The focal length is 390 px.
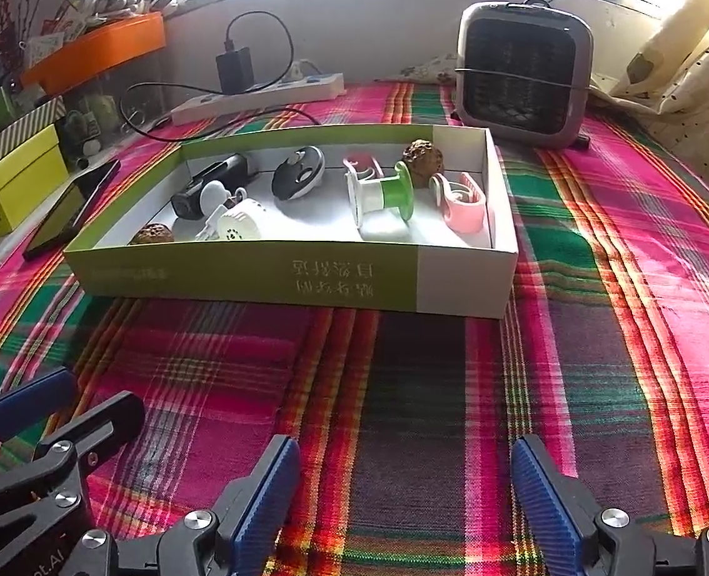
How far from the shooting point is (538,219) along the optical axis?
0.696 feet

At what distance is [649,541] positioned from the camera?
47mm

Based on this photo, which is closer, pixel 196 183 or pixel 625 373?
pixel 625 373

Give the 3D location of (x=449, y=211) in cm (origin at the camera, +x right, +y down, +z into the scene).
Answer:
(5.0, -4.2, 20.2)

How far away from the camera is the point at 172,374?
0.152m

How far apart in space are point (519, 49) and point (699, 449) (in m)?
0.310

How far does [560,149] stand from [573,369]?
0.251m

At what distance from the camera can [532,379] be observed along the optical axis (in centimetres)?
13.1

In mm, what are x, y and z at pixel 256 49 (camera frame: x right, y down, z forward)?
(-184, -429, 576)

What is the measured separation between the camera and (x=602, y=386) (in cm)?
12.4

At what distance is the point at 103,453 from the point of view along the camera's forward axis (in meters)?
0.103

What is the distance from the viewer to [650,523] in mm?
80

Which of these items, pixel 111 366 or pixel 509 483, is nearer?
pixel 509 483

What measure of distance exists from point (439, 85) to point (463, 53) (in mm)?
245

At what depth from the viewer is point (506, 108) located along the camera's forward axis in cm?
29.3

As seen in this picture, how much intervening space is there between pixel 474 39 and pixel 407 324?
271 millimetres

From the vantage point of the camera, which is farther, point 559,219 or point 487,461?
point 559,219

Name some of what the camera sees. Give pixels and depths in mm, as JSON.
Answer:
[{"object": "plaid-clothed table", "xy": [686, 362], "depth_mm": 124}, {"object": "spool", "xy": [382, 196], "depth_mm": 199}]
